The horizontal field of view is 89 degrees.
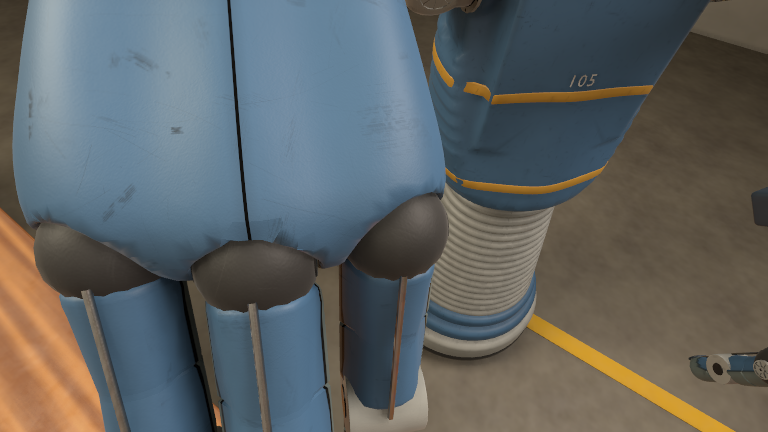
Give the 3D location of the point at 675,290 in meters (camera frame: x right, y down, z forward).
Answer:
(1.269, 0.324, 1.715)

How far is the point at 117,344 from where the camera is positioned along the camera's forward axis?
3.65 inches

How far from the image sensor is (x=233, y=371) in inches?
3.71

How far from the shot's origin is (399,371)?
124 millimetres

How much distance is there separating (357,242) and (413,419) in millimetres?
76

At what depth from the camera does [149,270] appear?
90mm

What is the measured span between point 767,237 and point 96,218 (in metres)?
2.69

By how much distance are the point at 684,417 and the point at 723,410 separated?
0.16 metres

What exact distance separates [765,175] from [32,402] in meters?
3.21

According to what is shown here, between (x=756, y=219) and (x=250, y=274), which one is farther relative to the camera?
(x=756, y=219)

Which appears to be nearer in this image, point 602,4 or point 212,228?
point 212,228

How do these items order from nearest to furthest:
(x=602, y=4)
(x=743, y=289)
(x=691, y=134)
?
(x=602, y=4) < (x=743, y=289) < (x=691, y=134)

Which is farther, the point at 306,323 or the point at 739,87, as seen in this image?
the point at 739,87

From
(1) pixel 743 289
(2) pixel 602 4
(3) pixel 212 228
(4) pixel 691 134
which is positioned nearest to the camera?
(3) pixel 212 228

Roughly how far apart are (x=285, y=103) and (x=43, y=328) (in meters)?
0.90

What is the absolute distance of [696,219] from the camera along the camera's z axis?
198.9cm

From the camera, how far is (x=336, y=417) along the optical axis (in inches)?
52.10

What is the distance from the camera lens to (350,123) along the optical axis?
92mm

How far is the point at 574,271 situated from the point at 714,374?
1433mm

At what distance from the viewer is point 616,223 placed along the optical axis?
194.2cm

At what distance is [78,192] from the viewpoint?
0.266 feet

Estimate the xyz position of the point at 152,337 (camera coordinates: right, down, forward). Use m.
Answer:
(-0.057, 0.030, 0.097)

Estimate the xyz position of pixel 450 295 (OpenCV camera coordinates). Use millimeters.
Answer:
(214, 256, 1266)
